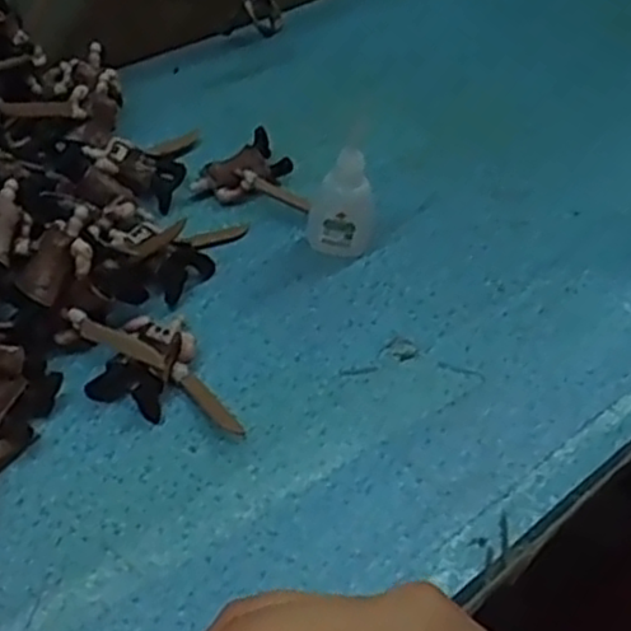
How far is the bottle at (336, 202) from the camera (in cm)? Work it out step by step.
Edges: (347, 146), (337, 257)
Actual size ≈ 6.2 cm
Size in pixels = √((347 − 337)² + (257 − 146)²) = 111 px
Focal length ≈ 840 px
Distance = focal length × actual size ÷ size in pixels = 840 × 6.2 ÷ 111 = 46.9 cm
